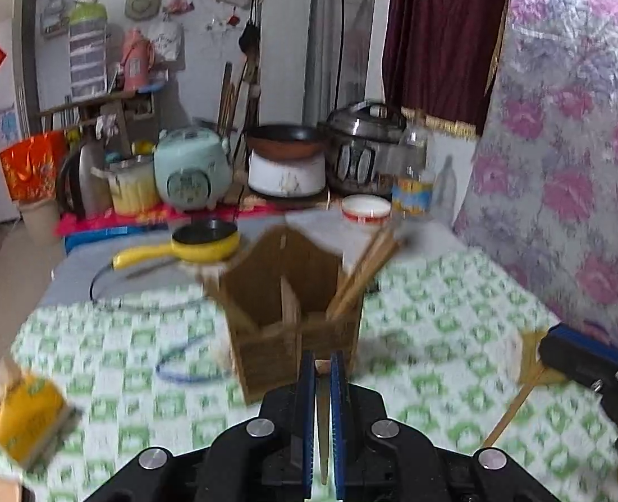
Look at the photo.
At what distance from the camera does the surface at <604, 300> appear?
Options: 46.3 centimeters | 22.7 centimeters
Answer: 46.3 centimeters
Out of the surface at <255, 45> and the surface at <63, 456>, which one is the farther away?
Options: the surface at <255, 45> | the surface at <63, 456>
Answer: the surface at <255, 45>
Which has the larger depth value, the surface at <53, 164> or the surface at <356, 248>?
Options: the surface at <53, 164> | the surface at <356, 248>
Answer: the surface at <53, 164>
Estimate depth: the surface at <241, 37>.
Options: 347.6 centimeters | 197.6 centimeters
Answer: 197.6 centimeters
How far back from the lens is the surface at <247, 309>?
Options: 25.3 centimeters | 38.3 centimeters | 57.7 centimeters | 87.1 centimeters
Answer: 38.3 centimeters
